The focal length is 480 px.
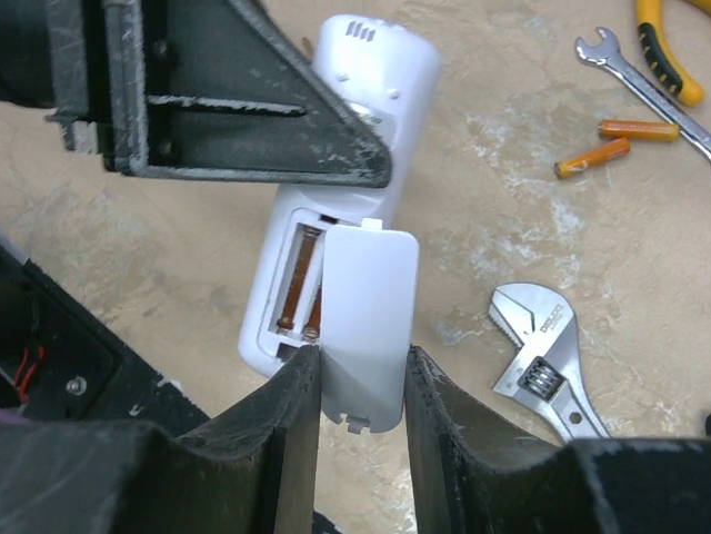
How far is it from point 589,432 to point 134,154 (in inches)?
10.34

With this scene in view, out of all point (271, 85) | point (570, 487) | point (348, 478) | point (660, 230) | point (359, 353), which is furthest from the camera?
point (348, 478)

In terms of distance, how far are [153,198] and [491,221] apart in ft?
0.838

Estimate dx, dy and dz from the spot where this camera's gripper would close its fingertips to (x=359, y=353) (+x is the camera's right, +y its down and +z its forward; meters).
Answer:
(-0.002, -0.004, -0.013)

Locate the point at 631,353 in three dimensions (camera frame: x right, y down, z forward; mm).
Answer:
(160, 50, 272)

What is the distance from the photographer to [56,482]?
0.032m

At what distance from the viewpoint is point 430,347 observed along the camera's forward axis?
0.999 ft

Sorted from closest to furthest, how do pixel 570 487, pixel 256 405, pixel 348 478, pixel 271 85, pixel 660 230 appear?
pixel 570 487, pixel 256 405, pixel 271 85, pixel 660 230, pixel 348 478

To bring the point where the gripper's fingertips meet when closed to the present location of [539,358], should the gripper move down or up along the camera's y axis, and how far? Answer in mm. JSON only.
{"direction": "down", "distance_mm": 24}

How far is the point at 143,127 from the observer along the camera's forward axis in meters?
0.149

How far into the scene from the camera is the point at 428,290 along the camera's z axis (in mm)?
311

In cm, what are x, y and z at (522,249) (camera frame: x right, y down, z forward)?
(10.5, -1.1, 29.8)

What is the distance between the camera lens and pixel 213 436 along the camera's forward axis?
0.252ft

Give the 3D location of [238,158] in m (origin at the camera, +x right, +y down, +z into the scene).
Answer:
(-0.039, -0.036, 0.164)

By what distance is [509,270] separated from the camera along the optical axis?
0.980 feet

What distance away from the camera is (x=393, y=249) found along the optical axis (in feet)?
0.439

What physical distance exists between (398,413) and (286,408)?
0.055m

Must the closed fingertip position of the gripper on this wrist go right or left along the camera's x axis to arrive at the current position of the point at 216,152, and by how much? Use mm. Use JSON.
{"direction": "left", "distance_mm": 50}

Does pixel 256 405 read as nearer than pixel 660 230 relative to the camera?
Yes

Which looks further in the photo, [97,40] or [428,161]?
[428,161]

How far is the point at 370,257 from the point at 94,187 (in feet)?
1.132

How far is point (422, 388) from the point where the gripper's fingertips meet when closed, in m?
0.045

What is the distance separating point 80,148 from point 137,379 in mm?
259

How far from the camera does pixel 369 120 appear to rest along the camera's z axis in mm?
166

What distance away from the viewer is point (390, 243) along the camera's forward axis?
5.26 inches

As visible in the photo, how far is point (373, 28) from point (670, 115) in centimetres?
22.0

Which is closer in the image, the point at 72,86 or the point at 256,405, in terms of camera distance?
the point at 256,405
